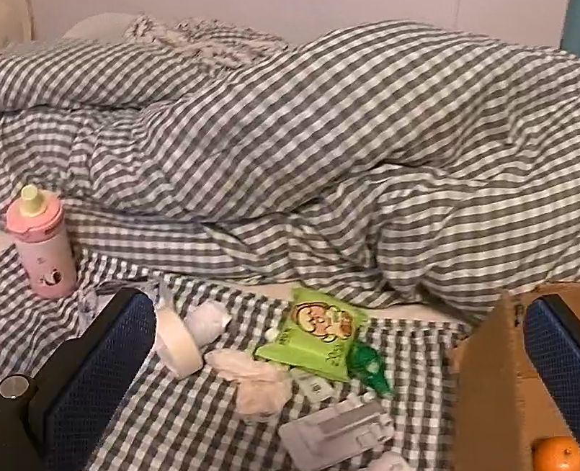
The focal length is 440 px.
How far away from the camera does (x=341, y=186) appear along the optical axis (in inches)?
20.87

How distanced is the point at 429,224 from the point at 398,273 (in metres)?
0.074

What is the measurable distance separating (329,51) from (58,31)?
1.503m

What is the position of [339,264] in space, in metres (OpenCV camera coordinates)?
(0.069, 0.041, 0.620)

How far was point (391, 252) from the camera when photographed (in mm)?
519

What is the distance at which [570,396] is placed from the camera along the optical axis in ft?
0.266

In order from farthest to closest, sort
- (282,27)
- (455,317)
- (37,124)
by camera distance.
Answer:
1. (282,27)
2. (37,124)
3. (455,317)

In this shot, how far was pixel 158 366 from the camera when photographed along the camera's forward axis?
50.5 centimetres

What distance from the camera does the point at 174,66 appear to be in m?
0.694

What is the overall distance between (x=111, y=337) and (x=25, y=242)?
0.523 metres

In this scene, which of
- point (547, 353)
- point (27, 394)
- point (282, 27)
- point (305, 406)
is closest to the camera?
point (27, 394)

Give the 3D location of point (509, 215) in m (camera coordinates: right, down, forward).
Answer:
(0.242, -0.016, 0.451)

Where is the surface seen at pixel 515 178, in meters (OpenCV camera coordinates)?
(0.265, -0.061, 0.474)

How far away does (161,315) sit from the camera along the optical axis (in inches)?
18.38

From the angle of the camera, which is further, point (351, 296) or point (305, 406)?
point (351, 296)

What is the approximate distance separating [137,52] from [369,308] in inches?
21.48

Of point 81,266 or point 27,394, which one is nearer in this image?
point 27,394

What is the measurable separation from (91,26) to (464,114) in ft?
3.870

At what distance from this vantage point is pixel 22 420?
0.220ft

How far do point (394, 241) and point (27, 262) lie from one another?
1.613 feet

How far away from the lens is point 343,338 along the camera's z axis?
50.4cm

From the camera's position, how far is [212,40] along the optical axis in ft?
3.130

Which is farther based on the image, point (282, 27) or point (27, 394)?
point (282, 27)
